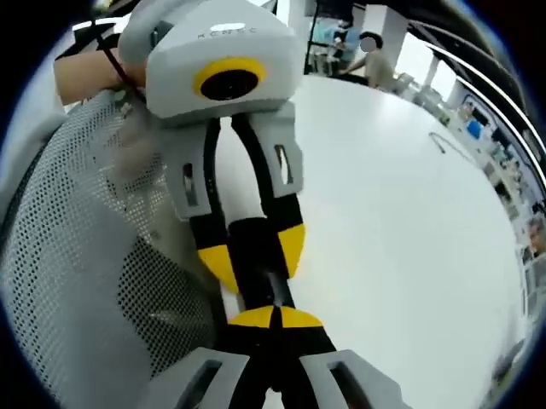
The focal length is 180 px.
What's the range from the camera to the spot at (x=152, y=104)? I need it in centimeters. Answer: 5.4
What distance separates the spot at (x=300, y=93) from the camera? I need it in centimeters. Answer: 39.0
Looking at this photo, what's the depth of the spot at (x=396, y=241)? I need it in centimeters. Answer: 17.4
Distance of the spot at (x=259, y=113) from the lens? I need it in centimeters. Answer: 9.8
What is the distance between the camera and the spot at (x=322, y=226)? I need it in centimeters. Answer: 18.1
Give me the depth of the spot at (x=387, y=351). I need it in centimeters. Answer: 11.0
